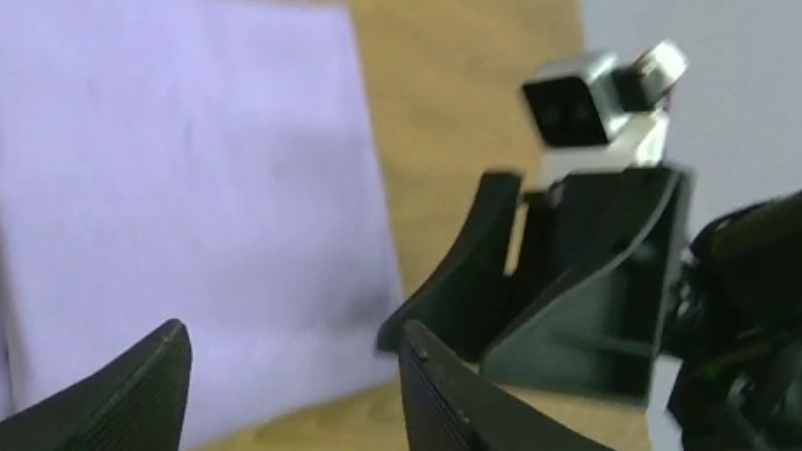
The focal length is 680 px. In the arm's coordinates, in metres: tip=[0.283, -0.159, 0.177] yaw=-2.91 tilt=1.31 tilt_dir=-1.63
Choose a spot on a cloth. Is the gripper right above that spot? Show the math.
Cloth: at (147, 148)
Going straight down, the gripper lands at: (7, 392)
Offset right in the image: about 0.043 m
Offset up in the image: about 0.110 m
Image right, in the arm's axes = (cos(yaw), sin(yaw)) = (cos(-2.91), sin(-2.91)) = (-0.973, -0.230)
Image up, in the arm's axes = (-sin(yaw), cos(yaw)) = (0.230, -0.973)
Move = offset right * image right + offset up * image up = 0.043 * (-0.973, -0.230) + 0.110 * (0.230, -0.973) = (-0.017, -0.117) m
Target = tip + move = (0.283, -0.159) + (-0.017, -0.117) = (0.266, -0.276) m
Distance to move = sqrt((-0.017)^2 + (-0.117)^2) = 0.118 m
Lined up (within 0.02 m)? 0.118 >= 0.02, so no
